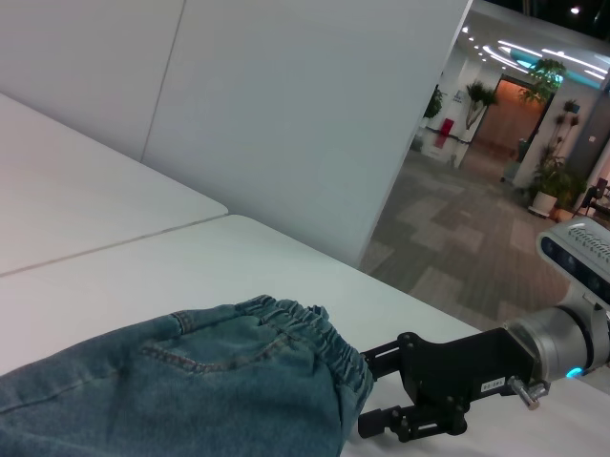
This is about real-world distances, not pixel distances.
What's the spatial distance between pixel 199,373 and pixel 174,285? Use a full sentence.
A string stretched from pixel 199,373 to pixel 174,285 would measure 161 mm.
Locate the gathered waist with one point.
315,332
